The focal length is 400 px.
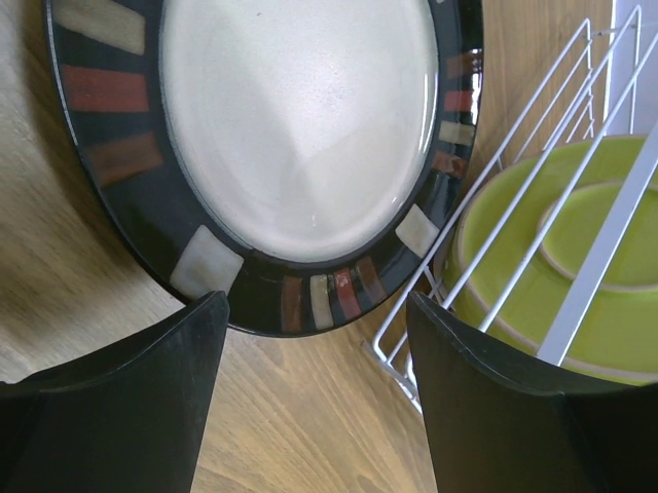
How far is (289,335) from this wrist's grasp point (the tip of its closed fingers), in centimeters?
3.9

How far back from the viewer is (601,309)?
0.195 meters

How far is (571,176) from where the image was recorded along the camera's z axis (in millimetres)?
251

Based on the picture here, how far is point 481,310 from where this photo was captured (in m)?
0.222

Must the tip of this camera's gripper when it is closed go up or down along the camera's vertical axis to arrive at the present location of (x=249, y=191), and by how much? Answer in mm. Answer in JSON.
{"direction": "up", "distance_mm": 44}

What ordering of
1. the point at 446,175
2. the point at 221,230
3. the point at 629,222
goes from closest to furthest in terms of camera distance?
the point at 221,230 < the point at 629,222 < the point at 446,175

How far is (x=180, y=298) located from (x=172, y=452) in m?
0.054

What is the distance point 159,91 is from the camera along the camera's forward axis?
0.131m

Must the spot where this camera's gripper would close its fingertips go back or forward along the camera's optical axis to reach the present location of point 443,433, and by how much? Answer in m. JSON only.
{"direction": "back", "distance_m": 0.046}

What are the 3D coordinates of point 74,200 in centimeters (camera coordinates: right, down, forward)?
(-8.7, -1.7, 13.5)

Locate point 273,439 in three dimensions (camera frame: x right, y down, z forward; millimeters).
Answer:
(-33, 108, 231)

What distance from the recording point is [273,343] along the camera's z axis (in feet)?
0.701

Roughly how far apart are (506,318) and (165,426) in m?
0.176

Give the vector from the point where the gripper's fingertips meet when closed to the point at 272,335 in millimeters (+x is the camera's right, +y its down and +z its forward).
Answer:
(-19, 18, 25)

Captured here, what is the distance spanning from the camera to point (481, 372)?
77mm

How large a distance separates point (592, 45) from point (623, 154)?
254mm

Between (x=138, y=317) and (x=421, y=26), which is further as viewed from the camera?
(x=421, y=26)

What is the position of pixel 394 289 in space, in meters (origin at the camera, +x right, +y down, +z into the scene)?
(0.036, 0.022, 0.231)

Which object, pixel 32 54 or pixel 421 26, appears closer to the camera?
pixel 32 54

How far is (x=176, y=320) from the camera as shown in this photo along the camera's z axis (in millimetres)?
112

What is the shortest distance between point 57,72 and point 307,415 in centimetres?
21.4

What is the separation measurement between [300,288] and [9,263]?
10.9 centimetres

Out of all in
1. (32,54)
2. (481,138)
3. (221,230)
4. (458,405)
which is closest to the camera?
(458,405)

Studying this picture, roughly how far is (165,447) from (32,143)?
0.328 feet

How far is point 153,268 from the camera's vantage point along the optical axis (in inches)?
5.18

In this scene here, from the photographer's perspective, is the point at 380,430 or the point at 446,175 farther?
the point at 380,430

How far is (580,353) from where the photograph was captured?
0.186 metres
